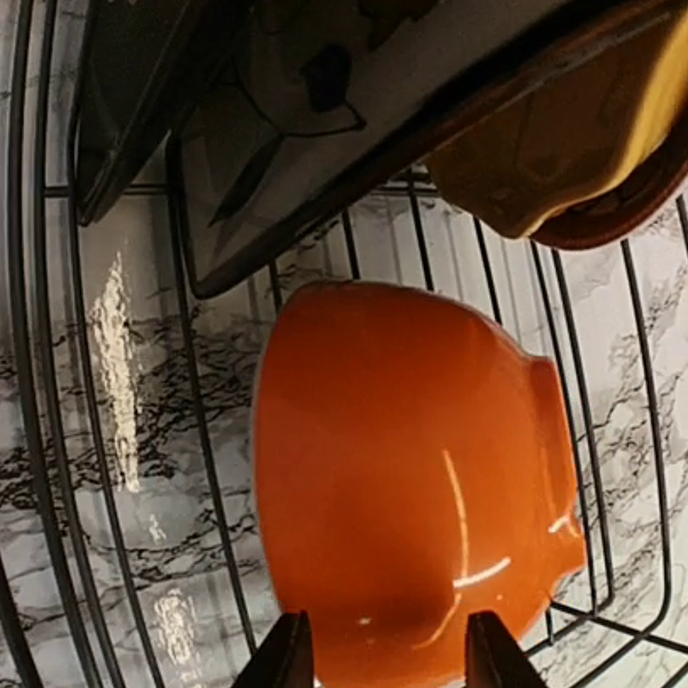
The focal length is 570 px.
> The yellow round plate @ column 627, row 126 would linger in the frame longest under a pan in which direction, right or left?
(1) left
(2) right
2
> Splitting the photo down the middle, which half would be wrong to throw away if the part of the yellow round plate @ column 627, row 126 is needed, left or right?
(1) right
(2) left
1
